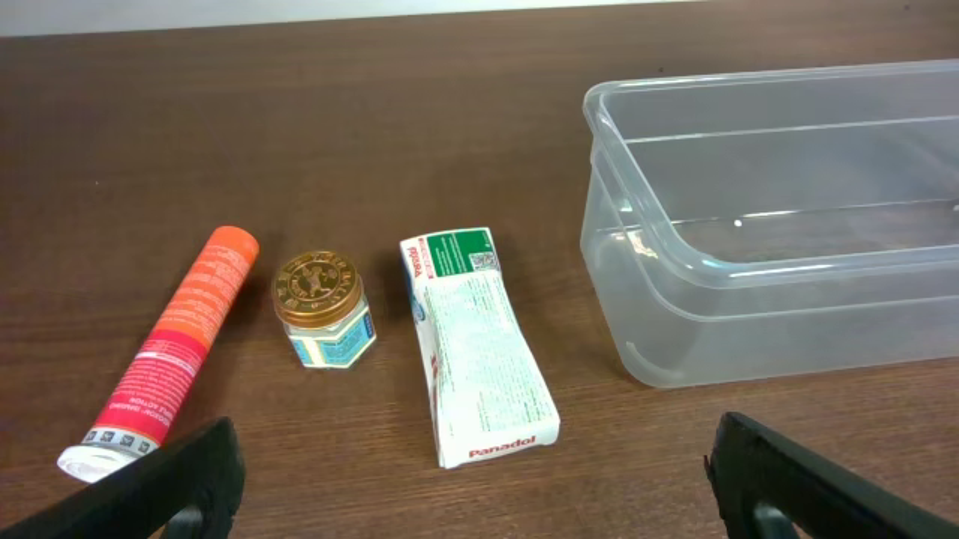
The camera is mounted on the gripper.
Input: In a per-half count of items, which half's total, left or right, does the jar add to?
Output: Left.
Input: With pixel x growing to the right, is the gripper's x-coordinate smaller or larger than the jar's in the camera image?
Output: Larger.
Input: Looking at this photo's reflection in a mirror, which side of the picture is the container located at (x=770, y=238) on, left or right?
Output: Left.
